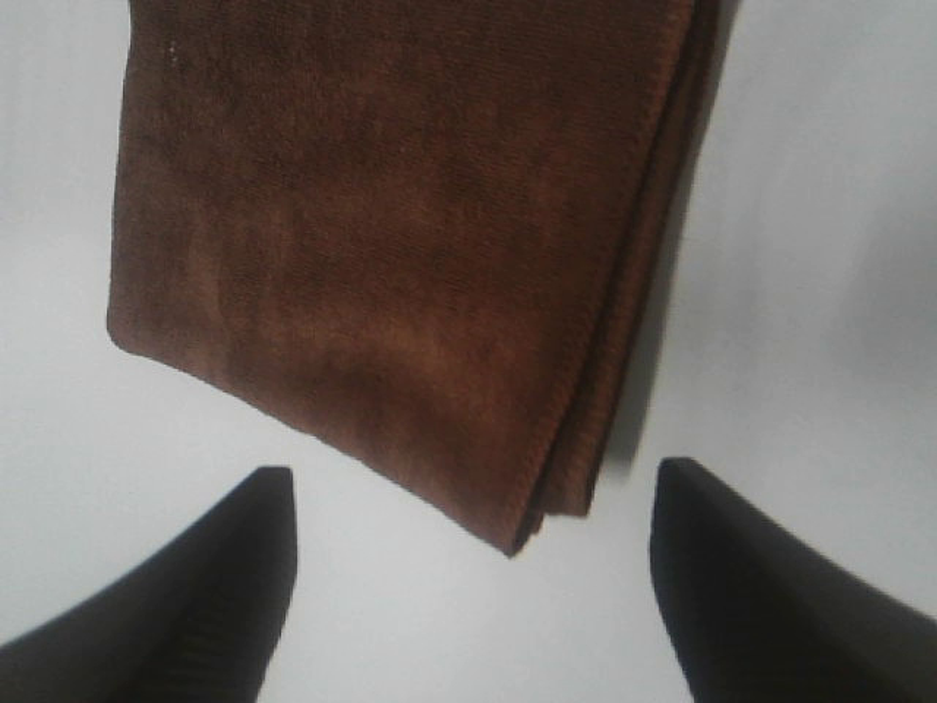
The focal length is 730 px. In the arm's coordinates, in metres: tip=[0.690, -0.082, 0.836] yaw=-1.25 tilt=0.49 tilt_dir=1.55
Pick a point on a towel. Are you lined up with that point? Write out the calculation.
Towel: pixel (391, 205)
Spot straight below the gripper: (601, 390)
Offset right in the image ≈ -0.065 m
Offset up in the image ≈ 0.046 m
Image right, in the arm's axes = (cos(yaw), sin(yaw)) = (cos(-1.25), sin(-1.25)) = (0.315, -0.949)
Image up, in the arm's axes = (-sin(yaw), cos(yaw)) = (0.949, 0.315)
Move = offset right × image right + offset up × image up = -0.065 × (0.315, -0.949) + 0.046 × (0.949, 0.315) = (0.023, 0.076) m
New position = tip + move = (0.690, -0.082) + (0.023, 0.076) = (0.713, -0.006) m
Length of the move = √(0.023² + 0.076²) = 0.079 m
Lined up (within 0.02 m)? 0.079 ≥ 0.02, so no
